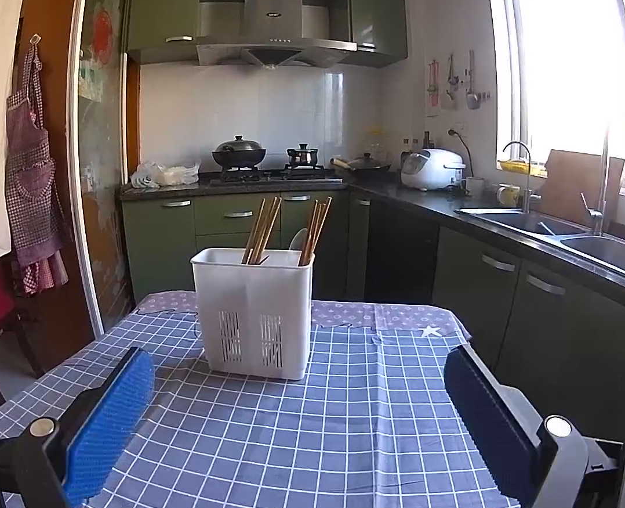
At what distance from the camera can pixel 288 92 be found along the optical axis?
2292 millimetres

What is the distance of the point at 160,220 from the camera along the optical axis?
1801 millimetres

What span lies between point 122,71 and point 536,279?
7.214 feet

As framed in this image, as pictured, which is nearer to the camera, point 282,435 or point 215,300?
point 282,435

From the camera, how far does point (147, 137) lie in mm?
2116

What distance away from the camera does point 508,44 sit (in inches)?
54.99

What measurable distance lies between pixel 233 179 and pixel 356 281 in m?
0.93

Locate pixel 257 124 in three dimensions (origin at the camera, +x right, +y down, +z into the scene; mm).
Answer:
(-369, -876, 2293)

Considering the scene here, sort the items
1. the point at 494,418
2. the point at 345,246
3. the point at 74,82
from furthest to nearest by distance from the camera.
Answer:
the point at 345,246, the point at 74,82, the point at 494,418

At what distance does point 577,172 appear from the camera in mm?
1074

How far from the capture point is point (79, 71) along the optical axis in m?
1.09

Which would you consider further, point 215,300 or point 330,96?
point 330,96

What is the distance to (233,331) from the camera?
1.408ft

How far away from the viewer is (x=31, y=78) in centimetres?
95.8

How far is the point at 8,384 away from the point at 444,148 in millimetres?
2701

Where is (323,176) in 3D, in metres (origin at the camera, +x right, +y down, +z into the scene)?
(0.066, -0.468, 2.123)

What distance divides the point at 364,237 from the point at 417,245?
1.706 feet
